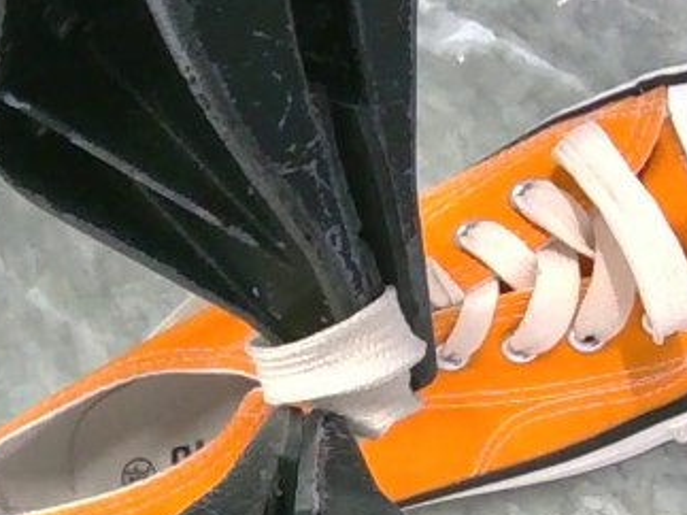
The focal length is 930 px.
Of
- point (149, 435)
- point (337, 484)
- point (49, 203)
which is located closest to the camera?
point (337, 484)

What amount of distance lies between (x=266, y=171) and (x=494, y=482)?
0.466 feet

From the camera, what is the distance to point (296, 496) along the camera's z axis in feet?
0.357

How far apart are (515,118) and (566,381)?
0.308 feet

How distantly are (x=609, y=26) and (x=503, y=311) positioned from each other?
11.0 centimetres

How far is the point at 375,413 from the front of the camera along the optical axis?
15.0cm

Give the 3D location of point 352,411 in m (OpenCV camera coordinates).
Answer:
(0.001, 0.025, 0.149)

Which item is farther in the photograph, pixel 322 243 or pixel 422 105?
pixel 422 105

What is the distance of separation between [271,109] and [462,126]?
180 millimetres

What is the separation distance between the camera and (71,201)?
15.1 centimetres

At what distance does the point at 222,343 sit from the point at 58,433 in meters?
0.050

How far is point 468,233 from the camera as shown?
0.228 metres

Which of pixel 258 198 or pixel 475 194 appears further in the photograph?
pixel 475 194

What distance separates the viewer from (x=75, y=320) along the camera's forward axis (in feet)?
1.043

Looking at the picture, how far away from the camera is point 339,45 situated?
12.4 centimetres

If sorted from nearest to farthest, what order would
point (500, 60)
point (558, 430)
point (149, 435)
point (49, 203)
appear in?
point (49, 203)
point (558, 430)
point (149, 435)
point (500, 60)

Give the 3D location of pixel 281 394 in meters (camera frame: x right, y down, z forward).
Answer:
(-0.010, 0.022, 0.145)

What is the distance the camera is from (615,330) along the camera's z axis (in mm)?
217

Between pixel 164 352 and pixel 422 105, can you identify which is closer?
pixel 164 352

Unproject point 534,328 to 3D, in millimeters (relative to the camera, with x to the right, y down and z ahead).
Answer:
(45, 17, 218)

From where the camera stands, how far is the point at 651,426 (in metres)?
0.223

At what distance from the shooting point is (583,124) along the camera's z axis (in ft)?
0.722

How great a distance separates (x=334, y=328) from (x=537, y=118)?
161 millimetres
